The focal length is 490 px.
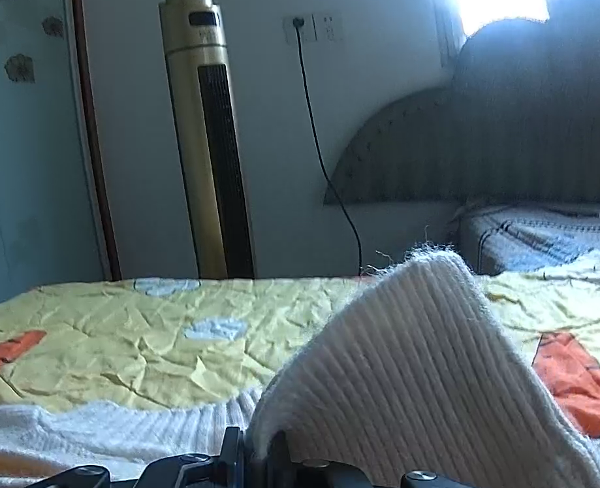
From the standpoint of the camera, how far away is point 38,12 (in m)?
1.24

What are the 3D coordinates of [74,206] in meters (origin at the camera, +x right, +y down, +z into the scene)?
(-0.713, -0.140, 1.443)

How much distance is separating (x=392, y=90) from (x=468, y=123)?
237 mm

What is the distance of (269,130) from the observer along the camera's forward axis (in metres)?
1.43

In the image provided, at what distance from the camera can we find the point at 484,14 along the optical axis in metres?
1.33

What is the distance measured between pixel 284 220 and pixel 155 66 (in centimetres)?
65.7

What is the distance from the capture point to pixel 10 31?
1121 mm

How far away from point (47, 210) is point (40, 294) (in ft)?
2.24

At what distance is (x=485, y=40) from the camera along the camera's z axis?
127.5 centimetres

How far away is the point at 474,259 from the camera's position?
3.543ft

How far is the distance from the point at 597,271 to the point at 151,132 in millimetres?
1342

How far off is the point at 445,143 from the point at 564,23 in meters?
0.57

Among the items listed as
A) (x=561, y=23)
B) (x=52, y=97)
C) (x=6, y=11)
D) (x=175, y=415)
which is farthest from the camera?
(x=52, y=97)

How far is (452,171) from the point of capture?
1366 mm

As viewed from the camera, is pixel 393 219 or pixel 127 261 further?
pixel 127 261

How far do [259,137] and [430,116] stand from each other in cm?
50.7

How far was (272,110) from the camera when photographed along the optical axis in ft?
4.67

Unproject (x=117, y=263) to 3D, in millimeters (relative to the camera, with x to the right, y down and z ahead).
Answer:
(-641, 57, 1634)

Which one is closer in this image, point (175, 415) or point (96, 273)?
point (175, 415)

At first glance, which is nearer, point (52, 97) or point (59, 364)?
point (59, 364)

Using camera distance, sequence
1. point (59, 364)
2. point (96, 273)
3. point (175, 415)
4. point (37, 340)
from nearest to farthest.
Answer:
point (175, 415)
point (59, 364)
point (37, 340)
point (96, 273)

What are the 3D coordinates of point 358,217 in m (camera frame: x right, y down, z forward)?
(0.172, -0.080, 1.425)

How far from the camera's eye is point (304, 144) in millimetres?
1426
